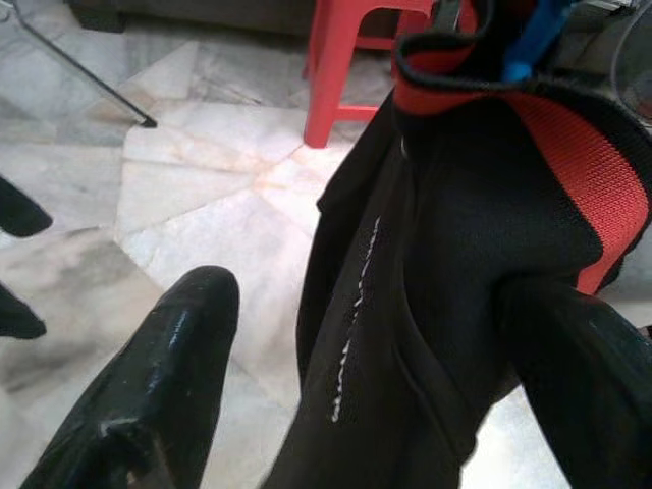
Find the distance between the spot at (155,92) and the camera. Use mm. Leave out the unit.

1170

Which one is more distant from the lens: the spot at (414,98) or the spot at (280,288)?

spot at (280,288)

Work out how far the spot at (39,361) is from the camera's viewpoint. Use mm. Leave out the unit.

780

